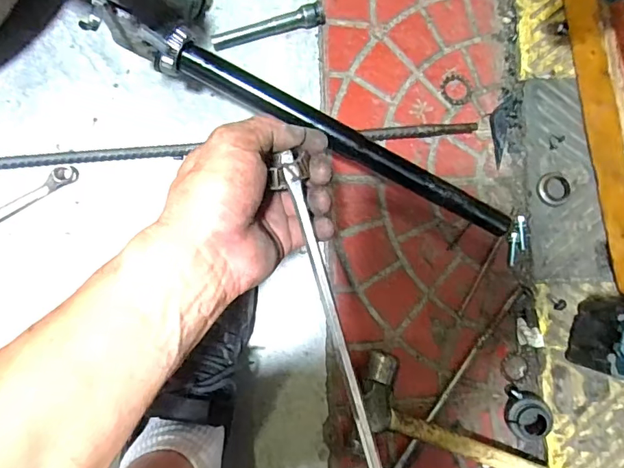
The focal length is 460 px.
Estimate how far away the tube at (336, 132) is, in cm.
44.2
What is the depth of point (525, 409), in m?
0.513
